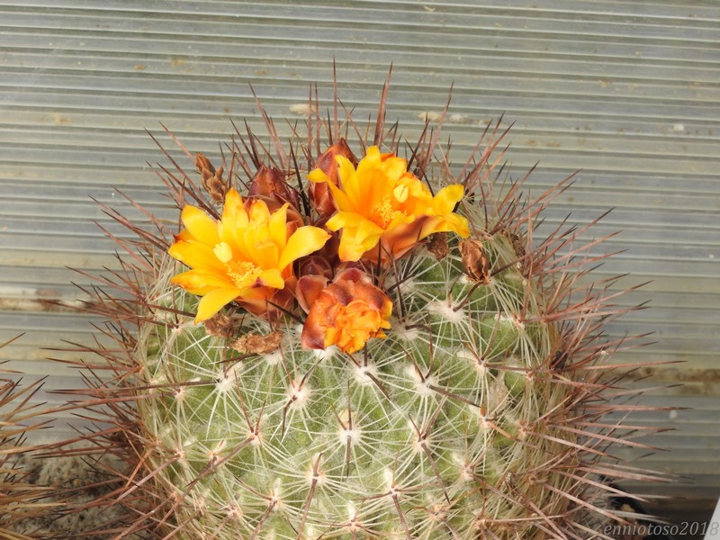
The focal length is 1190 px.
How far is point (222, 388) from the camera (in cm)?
26.4
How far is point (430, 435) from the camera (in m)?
0.257
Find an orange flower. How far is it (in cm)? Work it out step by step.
Pixel: (387, 207)
Endpoints: (308, 176), (466, 221)
Size in pixels = √((466 - 308)² + (221 - 176)²) = 164 px
True size ≈ 3.6 cm
Distance from the camera = focal length × true size / size in pixels = 1190 × 3.6 / 164 = 26.1 cm
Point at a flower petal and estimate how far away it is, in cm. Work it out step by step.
Pixel: (202, 281)
Endpoints: (170, 280), (231, 282)
Size in pixels = √((231 - 170)² + (282 - 280)²) = 61 px
True size ≈ 1.3 cm
Distance from the camera = focal length × true size / size in pixels = 1190 × 1.3 / 61 = 25.4 cm
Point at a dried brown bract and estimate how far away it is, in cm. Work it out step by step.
Pixel: (257, 343)
Endpoints: (231, 346), (282, 339)
Size in pixels = √((282 - 231)² + (346 - 339)²) = 51 px
True size ≈ 1.1 cm
Distance from the camera = focal length × true size / size in pixels = 1190 × 1.1 / 51 = 25.7 cm
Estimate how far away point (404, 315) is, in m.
0.268
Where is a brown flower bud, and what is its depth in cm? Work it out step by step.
Pixel: (346, 312)
Endpoints: (301, 336), (384, 293)
Size in pixels = √((384 - 301)² + (336 - 293)²) = 93 px
True size ≈ 1.9 cm
Distance from the camera = focal length × true size / size in pixels = 1190 × 1.9 / 93 = 24.3 cm
